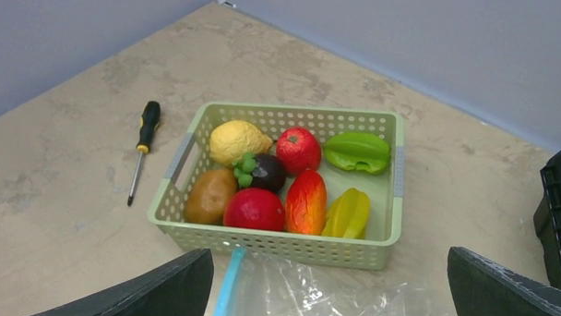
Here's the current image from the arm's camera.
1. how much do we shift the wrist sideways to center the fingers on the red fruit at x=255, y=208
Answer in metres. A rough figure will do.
For the red fruit at x=255, y=208: 0.09 metres left.
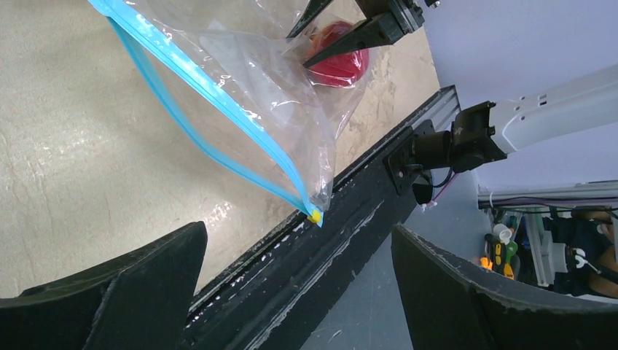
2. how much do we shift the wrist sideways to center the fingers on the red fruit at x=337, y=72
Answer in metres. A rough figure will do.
For the red fruit at x=337, y=72: 0.04 metres right.
